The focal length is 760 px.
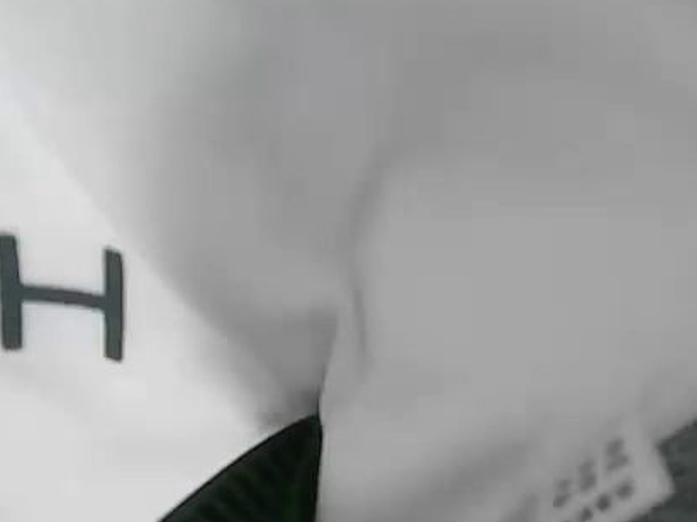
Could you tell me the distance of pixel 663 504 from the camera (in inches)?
4.45

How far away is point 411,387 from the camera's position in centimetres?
13.8

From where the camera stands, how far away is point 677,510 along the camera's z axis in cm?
11.3

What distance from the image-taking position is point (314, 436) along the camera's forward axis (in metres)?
0.147

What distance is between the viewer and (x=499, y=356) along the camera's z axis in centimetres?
13.2

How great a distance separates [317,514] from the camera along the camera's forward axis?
0.469ft

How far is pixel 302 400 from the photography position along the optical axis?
0.154 metres
